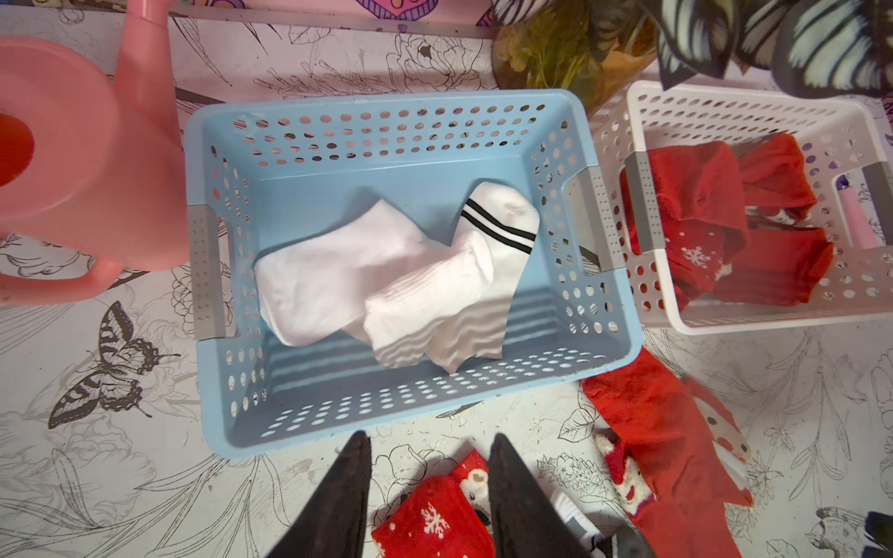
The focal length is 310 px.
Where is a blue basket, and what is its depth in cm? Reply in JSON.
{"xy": [289, 167], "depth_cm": 27.9}
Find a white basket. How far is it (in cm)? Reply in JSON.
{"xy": [689, 115], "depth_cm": 32.1}
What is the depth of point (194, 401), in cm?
24.8
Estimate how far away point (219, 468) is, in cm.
24.4
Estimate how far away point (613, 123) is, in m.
0.295
